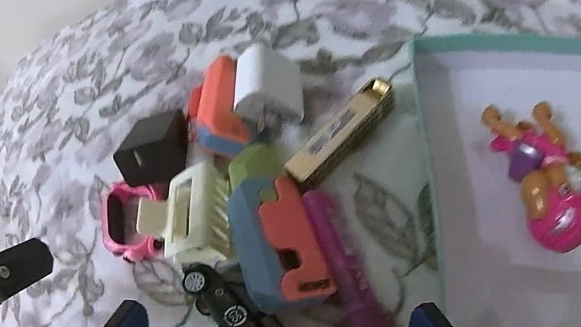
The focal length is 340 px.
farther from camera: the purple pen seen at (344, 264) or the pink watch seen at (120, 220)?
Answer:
pink watch
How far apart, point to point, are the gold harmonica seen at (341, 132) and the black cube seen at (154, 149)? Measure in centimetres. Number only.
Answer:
11.4
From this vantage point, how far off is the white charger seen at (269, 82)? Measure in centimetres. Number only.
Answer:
19.1
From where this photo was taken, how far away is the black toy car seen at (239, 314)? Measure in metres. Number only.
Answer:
0.150
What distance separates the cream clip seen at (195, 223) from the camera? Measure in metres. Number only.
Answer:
0.175
